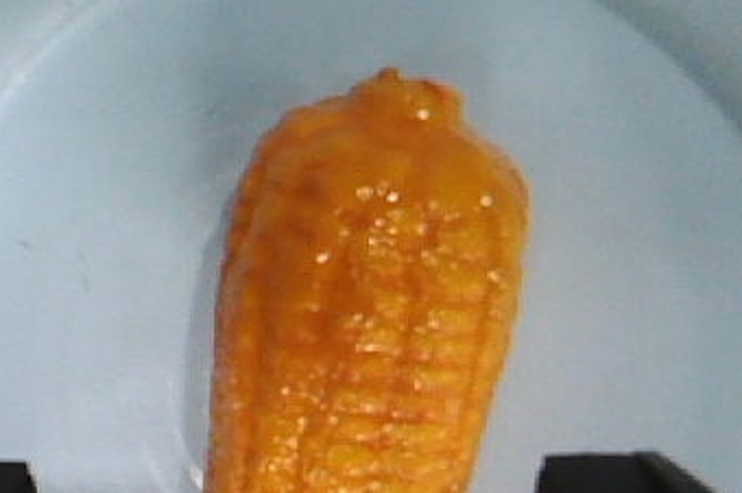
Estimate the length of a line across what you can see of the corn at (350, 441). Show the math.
Actual size ~ 3.7 cm
Edge pixels: (213, 425), (475, 457)
Apparent size = sqrt((475 - 213)**2 + (457 - 425)**2) = 264 px
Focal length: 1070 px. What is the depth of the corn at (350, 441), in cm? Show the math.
Depth = focal length * actual size / apparent size = 1070 * 3.7 / 264 = 15.0 cm
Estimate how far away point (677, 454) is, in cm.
17.9
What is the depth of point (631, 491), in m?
0.102
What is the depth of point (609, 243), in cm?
17.5
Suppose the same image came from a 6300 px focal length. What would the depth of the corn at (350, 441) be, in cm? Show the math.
Depth = focal length * actual size / apparent size = 6300 * 3.7 / 264 = 88.3 cm
